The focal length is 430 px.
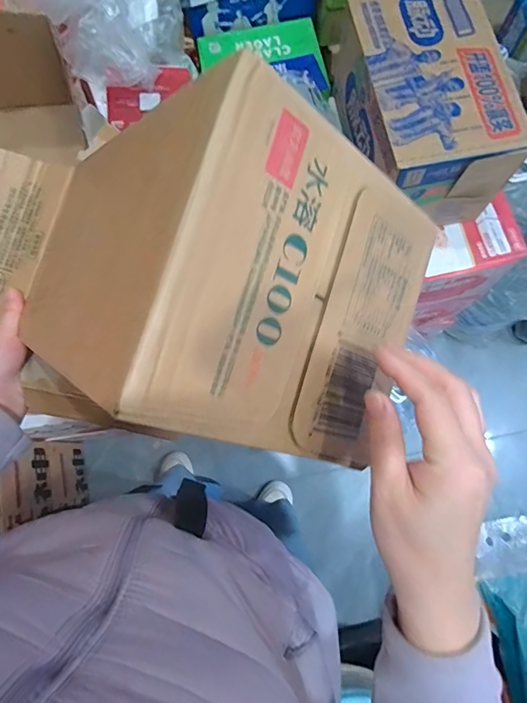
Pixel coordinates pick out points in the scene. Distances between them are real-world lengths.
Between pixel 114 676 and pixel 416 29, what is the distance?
3.009ft

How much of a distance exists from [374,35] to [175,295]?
742 mm

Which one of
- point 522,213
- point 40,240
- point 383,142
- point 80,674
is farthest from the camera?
point 522,213

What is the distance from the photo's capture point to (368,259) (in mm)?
296

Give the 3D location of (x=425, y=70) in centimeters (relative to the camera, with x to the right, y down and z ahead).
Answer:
(26.2, -45.6, 69.5)

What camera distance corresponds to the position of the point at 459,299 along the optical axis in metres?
1.011

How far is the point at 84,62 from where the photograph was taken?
2.642 ft

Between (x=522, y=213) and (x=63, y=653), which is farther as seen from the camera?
(x=522, y=213)

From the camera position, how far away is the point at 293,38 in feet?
3.284

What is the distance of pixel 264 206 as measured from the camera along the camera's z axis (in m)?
0.241

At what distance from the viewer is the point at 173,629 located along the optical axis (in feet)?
0.890

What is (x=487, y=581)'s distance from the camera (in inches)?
35.67

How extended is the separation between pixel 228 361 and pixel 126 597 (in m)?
0.174

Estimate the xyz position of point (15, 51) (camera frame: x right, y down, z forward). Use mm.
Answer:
(-412, -498, 709)

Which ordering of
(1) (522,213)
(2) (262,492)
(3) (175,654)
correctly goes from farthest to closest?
(2) (262,492) → (1) (522,213) → (3) (175,654)

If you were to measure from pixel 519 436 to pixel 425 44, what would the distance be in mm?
1079

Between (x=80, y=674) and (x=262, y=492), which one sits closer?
(x=80, y=674)

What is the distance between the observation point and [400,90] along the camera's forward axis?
691mm

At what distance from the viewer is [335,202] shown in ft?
0.888

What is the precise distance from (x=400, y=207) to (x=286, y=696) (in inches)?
12.92

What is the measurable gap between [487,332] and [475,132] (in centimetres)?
73.4

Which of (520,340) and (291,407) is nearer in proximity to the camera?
(291,407)

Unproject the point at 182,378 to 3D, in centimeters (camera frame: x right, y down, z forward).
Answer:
(-4.2, 1.4, 22.6)
